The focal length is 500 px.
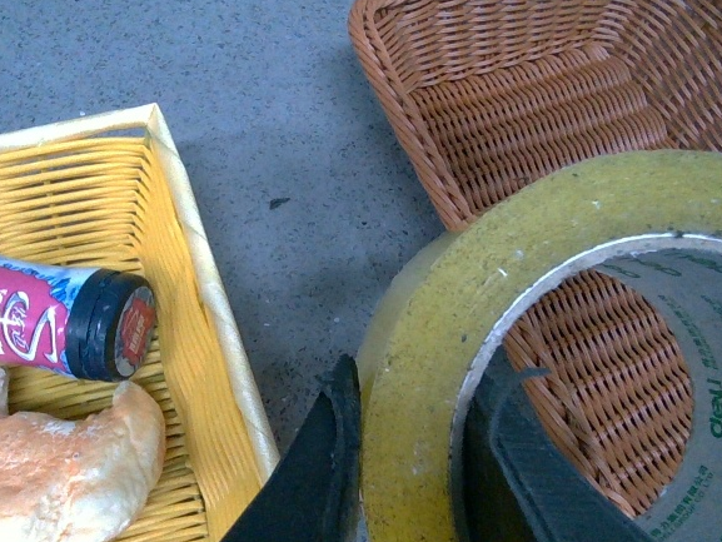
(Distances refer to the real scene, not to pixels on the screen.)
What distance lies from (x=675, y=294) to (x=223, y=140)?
10.30 inches

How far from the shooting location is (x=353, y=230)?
295mm

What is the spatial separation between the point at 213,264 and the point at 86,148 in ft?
0.290

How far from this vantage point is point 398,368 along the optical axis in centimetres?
8.0

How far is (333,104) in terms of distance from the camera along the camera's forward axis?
0.332 metres

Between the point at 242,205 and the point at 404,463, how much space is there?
23.4 centimetres

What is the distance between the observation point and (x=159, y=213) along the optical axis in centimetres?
22.7

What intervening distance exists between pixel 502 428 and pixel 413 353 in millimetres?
18

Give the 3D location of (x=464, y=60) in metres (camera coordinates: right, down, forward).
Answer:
(0.069, -0.140, 0.335)

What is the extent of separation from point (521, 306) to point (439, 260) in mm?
15

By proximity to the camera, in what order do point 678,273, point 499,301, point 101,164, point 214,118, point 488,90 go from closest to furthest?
1. point 499,301
2. point 678,273
3. point 101,164
4. point 214,118
5. point 488,90

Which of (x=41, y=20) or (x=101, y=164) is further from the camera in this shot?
(x=41, y=20)

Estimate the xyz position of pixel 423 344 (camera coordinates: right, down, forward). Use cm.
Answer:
(1.0, 1.2, 8.1)

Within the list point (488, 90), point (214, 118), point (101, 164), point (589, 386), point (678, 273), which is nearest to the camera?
point (678, 273)

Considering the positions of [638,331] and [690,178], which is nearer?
[690,178]

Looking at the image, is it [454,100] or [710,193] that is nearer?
[710,193]

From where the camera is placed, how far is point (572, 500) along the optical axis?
2.49 inches

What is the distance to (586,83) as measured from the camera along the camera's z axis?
34.7cm

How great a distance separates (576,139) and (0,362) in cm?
34.1

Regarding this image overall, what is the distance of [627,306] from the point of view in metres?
0.279

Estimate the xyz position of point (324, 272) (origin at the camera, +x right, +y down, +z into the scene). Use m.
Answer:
(-0.020, 0.001, 0.281)

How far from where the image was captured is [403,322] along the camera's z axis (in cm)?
8.1

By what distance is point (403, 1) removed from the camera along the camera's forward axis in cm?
28.7
